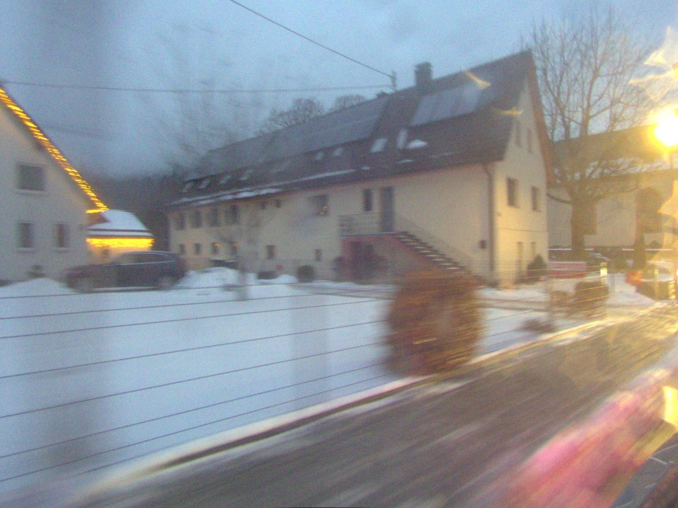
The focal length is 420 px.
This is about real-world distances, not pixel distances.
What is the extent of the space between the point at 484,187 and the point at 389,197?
4.78m

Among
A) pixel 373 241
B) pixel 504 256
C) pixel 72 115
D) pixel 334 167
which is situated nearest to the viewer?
pixel 72 115

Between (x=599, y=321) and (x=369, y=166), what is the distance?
13.7m

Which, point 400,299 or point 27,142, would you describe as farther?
point 27,142

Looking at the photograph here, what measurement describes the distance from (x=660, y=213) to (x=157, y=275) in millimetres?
47566

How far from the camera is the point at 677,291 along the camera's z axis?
1219 cm

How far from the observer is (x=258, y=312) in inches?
335

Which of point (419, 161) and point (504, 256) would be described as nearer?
point (504, 256)

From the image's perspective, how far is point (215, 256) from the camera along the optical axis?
2887 cm

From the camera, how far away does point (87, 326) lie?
22.1 ft

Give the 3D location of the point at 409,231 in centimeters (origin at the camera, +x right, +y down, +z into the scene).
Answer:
(321, -97, 1908)

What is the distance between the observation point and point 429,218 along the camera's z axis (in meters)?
18.6

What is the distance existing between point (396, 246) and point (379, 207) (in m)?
2.06

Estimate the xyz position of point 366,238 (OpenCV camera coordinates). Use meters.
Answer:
(1.27, -0.71, 19.42)

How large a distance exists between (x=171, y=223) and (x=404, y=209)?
21020mm

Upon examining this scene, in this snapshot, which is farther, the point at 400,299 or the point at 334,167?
the point at 334,167

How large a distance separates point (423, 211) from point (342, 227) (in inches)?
169

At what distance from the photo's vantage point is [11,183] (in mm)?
18799

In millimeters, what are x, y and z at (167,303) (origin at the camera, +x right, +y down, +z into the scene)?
(-3960, 1091, 9577)

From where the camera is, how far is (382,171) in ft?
63.3

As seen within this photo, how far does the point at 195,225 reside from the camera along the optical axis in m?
30.7

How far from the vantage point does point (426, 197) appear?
1863 centimetres

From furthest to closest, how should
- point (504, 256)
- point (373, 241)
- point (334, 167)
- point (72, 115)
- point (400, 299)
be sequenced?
point (334, 167), point (373, 241), point (504, 256), point (400, 299), point (72, 115)
